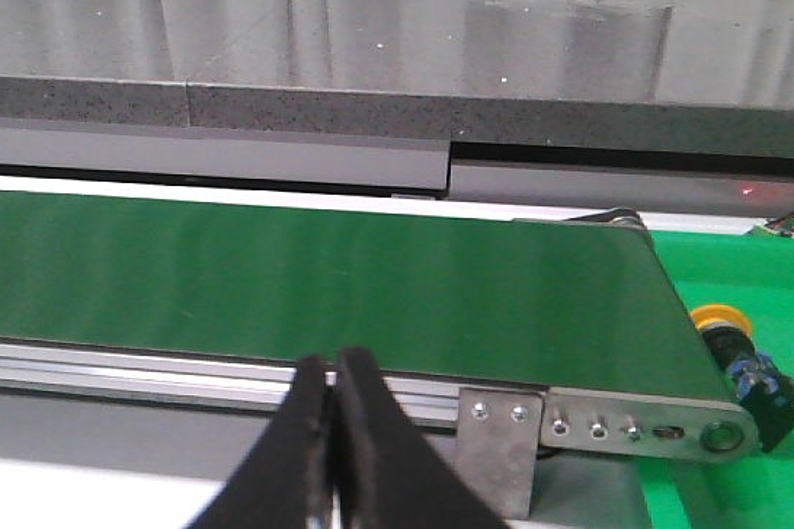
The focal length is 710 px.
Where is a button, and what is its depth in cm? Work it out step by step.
Location: (736, 348)
Opposite edges: (720, 306), (788, 432)
Apparent size = √((788 − 720)² + (432 − 306)²) = 143 px
Real size ≈ 7.9 cm
Distance from the camera = focal length × real size ÷ apparent size = 710 × 7.9 ÷ 143 = 39.2 cm
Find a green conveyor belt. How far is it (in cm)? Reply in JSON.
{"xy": [262, 279], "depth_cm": 36.8}
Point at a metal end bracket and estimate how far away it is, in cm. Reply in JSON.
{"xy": [624, 425], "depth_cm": 28.7}
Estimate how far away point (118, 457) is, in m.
0.354
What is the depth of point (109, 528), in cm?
31.7
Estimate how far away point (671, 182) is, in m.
0.593
